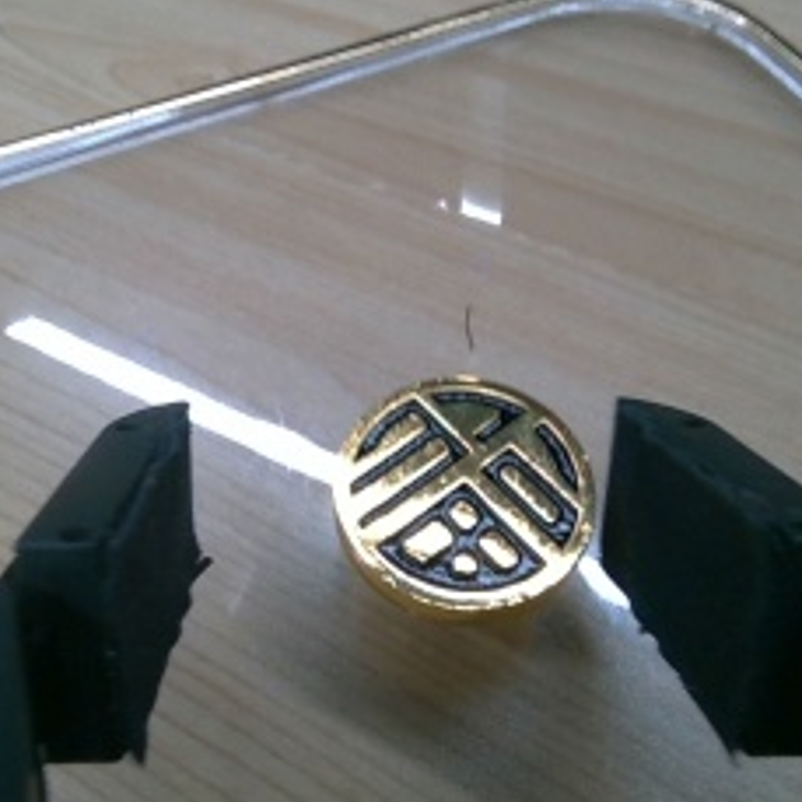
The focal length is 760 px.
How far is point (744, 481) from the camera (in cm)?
7.3
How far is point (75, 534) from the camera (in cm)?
6.8
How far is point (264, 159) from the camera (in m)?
0.173
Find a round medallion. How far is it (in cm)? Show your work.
Location: (464, 485)
Endpoints: (464, 379), (464, 614)
Size in the image = 614 - 379 = 235 px
Actual size ≈ 3.5 cm
Depth = focal length * actual size / size in the image = 760 * 3.5 / 235 = 11.3 cm
